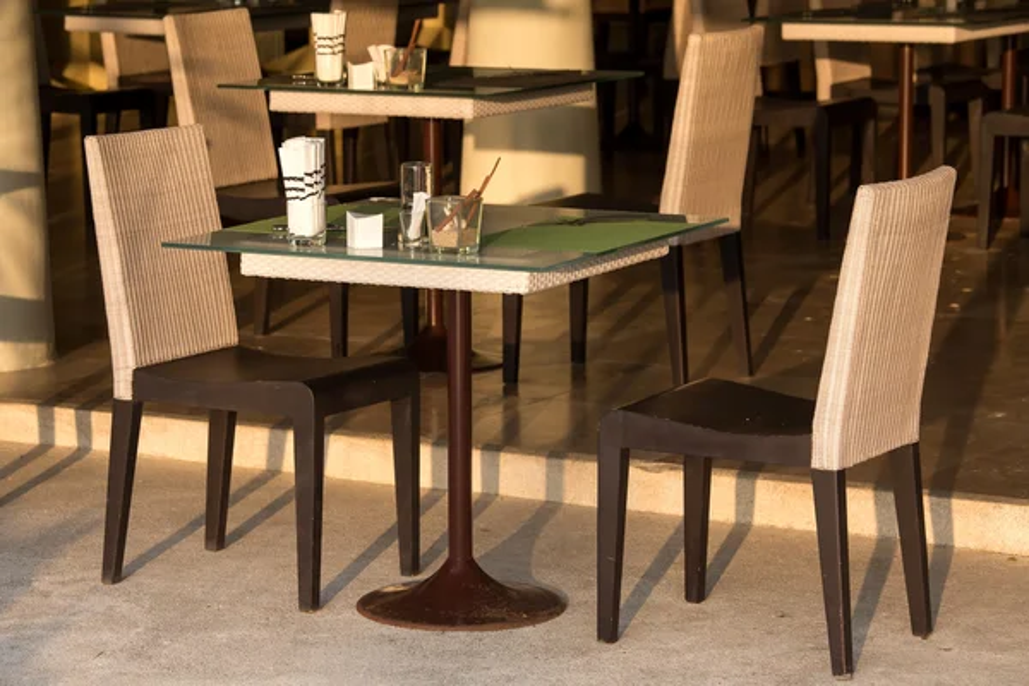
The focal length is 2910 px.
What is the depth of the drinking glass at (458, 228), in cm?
544.6
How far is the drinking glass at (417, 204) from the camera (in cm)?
553.1
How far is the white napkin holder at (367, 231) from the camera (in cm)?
545.6
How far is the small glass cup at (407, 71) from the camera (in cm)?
781.7
